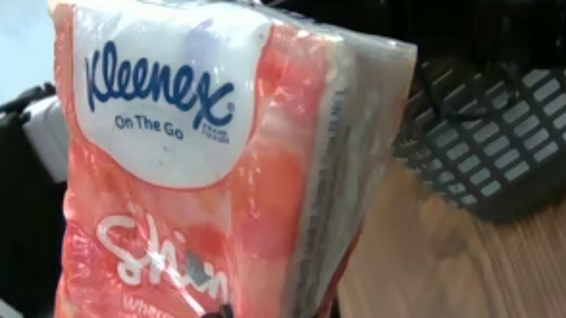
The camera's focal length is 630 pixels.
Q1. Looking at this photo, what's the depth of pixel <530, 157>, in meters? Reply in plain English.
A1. Pixel <530, 157> appears at a camera distance of 0.683 m.

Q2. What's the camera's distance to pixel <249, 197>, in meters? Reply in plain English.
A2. The z-distance from the camera to pixel <249, 197> is 0.086 m.

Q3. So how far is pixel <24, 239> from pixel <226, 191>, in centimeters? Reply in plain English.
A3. The distance separating pixel <24, 239> and pixel <226, 191> is roughly 35.5 cm.

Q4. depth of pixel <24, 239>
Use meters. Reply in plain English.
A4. Pixel <24, 239> lies at roughly 0.403 m from the camera.

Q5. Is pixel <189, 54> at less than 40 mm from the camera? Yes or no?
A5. No

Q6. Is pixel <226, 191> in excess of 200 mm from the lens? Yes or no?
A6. No

